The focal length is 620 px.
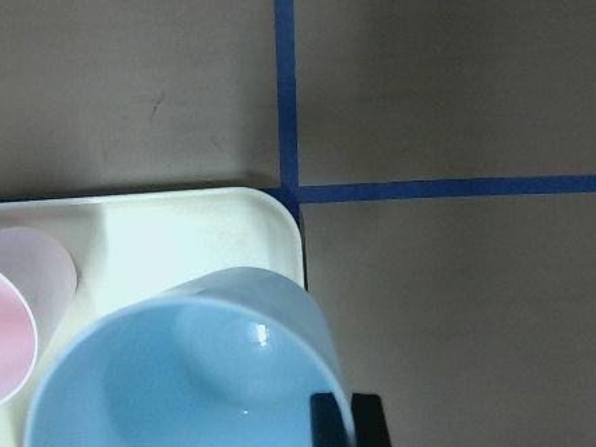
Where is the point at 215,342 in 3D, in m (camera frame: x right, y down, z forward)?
(-0.030, 0.043, 0.229)

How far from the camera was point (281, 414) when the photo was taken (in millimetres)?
222

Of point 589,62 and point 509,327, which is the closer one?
point 589,62

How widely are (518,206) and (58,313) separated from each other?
0.252 meters

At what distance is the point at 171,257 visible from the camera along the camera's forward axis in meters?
0.354

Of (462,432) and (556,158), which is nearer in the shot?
(556,158)

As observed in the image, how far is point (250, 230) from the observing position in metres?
0.349

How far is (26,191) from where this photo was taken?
34.4 centimetres

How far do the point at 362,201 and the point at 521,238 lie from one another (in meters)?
0.094

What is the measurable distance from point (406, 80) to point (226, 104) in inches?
3.82

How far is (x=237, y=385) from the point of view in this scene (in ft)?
0.752

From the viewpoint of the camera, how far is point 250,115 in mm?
334

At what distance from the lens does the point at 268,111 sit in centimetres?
33.4

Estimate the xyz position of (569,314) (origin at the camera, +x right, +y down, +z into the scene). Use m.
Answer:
(0.160, 0.053, 0.366)

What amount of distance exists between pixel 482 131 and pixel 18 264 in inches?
9.60

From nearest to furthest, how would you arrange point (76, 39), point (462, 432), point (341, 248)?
point (76, 39) < point (341, 248) < point (462, 432)

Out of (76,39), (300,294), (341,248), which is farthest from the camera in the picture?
(341,248)

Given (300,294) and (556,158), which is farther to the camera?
(556,158)

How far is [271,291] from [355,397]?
4.2 centimetres

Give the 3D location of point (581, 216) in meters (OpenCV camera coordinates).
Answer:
(0.160, -0.004, 0.350)

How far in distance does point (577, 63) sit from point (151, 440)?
280mm

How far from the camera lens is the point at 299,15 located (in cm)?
32.1

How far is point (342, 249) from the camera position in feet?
1.165
